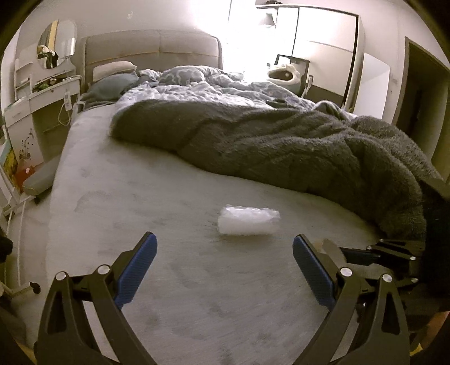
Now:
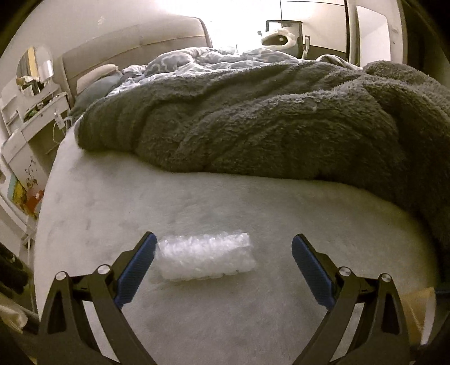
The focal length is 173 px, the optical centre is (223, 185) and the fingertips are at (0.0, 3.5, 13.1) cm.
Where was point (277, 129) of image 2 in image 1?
[288, 157]
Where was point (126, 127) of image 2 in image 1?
[179, 130]
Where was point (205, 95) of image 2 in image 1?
[238, 123]
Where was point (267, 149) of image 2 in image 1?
[280, 168]
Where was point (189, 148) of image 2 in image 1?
[229, 158]
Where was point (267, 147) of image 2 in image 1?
[281, 167]
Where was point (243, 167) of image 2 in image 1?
[263, 177]
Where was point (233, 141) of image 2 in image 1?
[261, 159]
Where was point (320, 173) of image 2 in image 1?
[309, 189]
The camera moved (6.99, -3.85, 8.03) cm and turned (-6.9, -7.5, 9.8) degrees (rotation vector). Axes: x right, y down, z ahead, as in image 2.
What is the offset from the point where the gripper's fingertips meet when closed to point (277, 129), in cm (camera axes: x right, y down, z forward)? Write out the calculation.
Match in image 1: (288, 157)
Lens distortion: too large to triangulate
Depth by eye ≈ 14.2 cm
Right of the camera ≈ 4.8 cm
Down from the camera ≈ -4.9 cm
Offset = (right, down, depth) - fingertips = (4.8, -4.9, 14.2) - (0.0, 3.5, 13.1) = (4.8, -8.4, 1.1) cm
If I closed now, would that point be between the fingertips? no
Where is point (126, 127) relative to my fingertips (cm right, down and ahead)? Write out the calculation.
Match in image 1: (179, 130)
Lens distortion: too large to triangulate
Depth by eye ≈ 19.1 cm
Right of the camera ≈ -12.6 cm
Down from the camera ≈ -7.6 cm
Offset = (right, down, depth) - fingertips = (-12.6, -7.6, 19.1) - (0.0, 3.5, 13.1) = (-12.6, -11.1, 6.0) cm
If I closed now, would that point be between the fingertips? no
